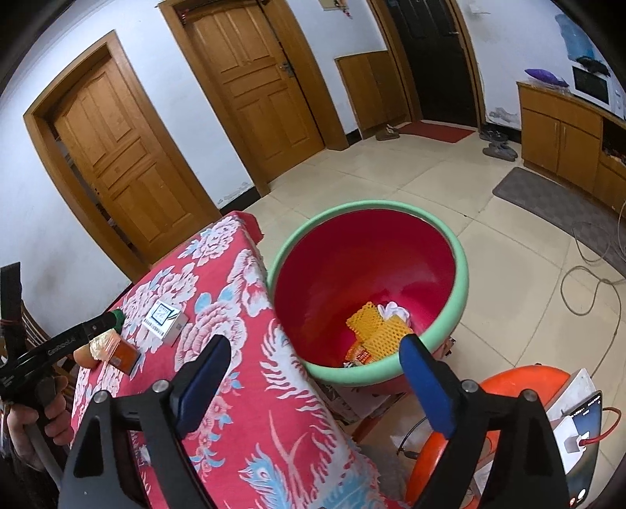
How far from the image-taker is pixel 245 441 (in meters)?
0.157

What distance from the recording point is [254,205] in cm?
186.4

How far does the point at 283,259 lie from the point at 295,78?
89.88 inches

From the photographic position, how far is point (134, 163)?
1.403 meters

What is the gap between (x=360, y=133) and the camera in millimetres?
2053

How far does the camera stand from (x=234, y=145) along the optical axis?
5.219 feet

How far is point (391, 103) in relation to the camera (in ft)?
6.511

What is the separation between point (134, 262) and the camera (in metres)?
1.673

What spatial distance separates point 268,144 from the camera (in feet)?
6.366

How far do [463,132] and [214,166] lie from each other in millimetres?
2182

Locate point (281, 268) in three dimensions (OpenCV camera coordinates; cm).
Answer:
(-4.5, -0.6, 33.0)

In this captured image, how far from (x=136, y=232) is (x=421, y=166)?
7.864 ft

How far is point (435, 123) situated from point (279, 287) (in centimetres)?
263.4

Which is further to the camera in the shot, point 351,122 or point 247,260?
point 351,122

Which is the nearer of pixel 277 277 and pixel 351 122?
pixel 277 277

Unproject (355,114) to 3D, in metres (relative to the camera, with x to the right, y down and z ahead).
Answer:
(0.398, -1.506, 1.921)

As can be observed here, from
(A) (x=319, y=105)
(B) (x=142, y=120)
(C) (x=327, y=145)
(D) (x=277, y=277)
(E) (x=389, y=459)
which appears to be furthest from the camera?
(C) (x=327, y=145)
